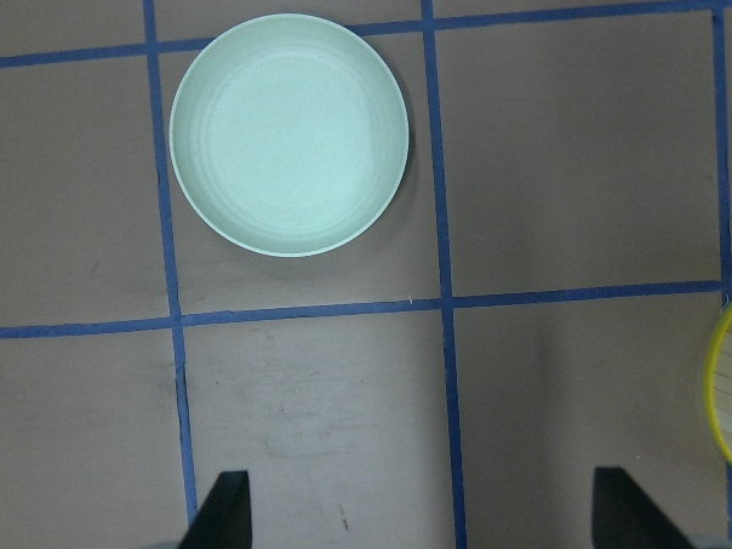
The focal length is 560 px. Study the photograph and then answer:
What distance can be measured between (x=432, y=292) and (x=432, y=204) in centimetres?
7.8

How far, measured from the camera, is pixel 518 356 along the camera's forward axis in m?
0.49

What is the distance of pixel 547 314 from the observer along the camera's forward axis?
489 millimetres

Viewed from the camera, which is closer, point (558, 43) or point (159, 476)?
point (558, 43)

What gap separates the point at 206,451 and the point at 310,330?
0.15 meters

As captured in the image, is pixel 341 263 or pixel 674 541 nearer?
pixel 674 541

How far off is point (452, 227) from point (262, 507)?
12.04 inches

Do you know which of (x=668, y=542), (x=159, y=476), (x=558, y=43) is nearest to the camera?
(x=668, y=542)

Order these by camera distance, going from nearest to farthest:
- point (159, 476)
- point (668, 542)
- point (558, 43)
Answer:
point (668, 542) < point (558, 43) < point (159, 476)

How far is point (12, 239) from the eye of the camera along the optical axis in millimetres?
511

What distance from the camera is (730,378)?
44.5 cm

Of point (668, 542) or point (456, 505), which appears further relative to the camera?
point (456, 505)

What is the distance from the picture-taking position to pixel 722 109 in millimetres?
473

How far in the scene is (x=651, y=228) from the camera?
481 mm

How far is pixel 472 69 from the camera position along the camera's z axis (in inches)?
19.01

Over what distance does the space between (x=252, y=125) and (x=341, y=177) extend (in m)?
0.09

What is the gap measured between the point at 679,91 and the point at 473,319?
26.3 cm

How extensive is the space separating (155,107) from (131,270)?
147 mm

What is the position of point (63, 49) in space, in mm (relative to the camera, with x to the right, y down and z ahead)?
(-267, -200, 500)

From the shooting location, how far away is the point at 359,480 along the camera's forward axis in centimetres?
50.5

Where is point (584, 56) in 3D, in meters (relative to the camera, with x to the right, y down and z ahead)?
(0.187, -0.187, 0.477)

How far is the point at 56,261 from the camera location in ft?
1.67

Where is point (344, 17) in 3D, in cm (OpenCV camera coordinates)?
(-1.8, -22.2, 48.6)
